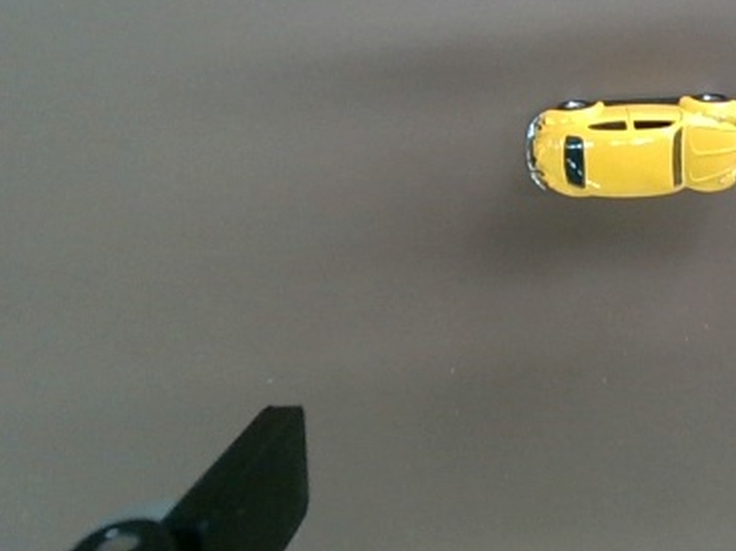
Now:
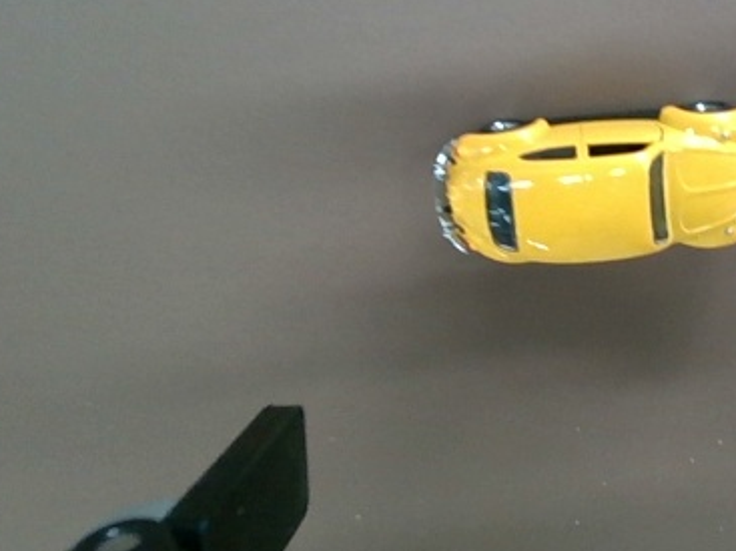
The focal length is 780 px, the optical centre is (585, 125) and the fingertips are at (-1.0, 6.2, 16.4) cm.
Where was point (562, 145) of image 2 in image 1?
[615, 120]
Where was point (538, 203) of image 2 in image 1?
[599, 158]
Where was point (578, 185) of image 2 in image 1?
[625, 147]
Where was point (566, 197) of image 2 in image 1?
[617, 154]
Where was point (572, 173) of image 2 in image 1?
[622, 139]
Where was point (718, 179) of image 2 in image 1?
[716, 146]
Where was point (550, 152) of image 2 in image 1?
[608, 124]
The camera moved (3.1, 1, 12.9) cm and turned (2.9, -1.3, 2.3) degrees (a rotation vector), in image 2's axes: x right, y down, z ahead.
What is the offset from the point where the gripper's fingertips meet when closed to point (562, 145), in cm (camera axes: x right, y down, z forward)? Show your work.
Match in image 1: (615, 120)
Lens distortion: small
Without the rotation = (615, 120) rotated by (-2.9, 1.3, -2.3) degrees = (633, 158)
Parallax in x = 633 - 562 = 71 px
Pixels from centre = 633 - 585 = 48 px
Depth = (focal length · move right - pixels from centre · move ahead) / parallax = (780 · 3.1 - 48 · 12.9) / 71 = (2418 - 619.2) / 71 = 1798.8 / 71 = 25.3 cm
Right of the camera = (x - centre x) · depth / focal length = (562 - 585) · 25.3 / 780 = -0.7 cm
Down from the camera = (y - centre y) · depth / focal length = (145 - 125) · 25.3 / 780 = 0.6 cm
From the fingertips = (right, down, depth) - fingertips = (-0.7, 0.6, 25.3) - (-1.0, 6.2, 16.4) = (0.3, -5.6, 8.9) cm
Between the fingers? no
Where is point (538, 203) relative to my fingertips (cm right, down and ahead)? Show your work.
Match in image 1: (599, 158)
Lens distortion: small
Without the rotation = (599, 158) rotated by (-2.9, 1.3, -2.3) degrees = (619, 197)
Parallax in x = 619 - 538 = 81 px
Pixels from centre = 619 - 585 = 34 px
Depth = (focal length · move right - pixels from centre · move ahead) / parallax = (780 · 3.1 - 34 · 12.9) / 81 = (2418 - 438.6) / 81 = 1979.4 / 81 = 24.4 cm
Right of the camera = (x - centre x) · depth / focal length = (538 - 585) · 24.4 / 780 = -1.5 cm
Down from the camera = (y - centre y) · depth / focal length = (203 - 125) · 24.4 / 780 = 2.4 cm
From the fingertips = (right, down, depth) - fingertips = (-1.5, 2.4, 24.4) - (-1.0, 6.2, 16.4) = (-0.5, -3.8, 8.0) cm
Between the fingers? no
